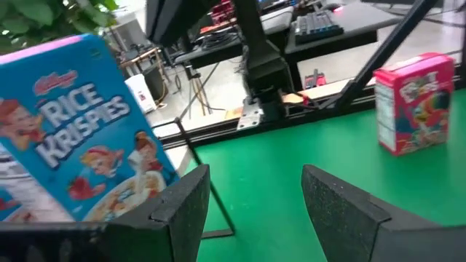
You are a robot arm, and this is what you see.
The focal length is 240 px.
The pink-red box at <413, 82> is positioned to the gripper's right.
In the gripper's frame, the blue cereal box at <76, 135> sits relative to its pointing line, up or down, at 10 mm up.
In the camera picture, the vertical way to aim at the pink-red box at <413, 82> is up.
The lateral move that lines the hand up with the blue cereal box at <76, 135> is 99 mm to the left.
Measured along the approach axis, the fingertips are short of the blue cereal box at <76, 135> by 26 mm.
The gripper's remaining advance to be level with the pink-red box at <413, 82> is 192 mm.
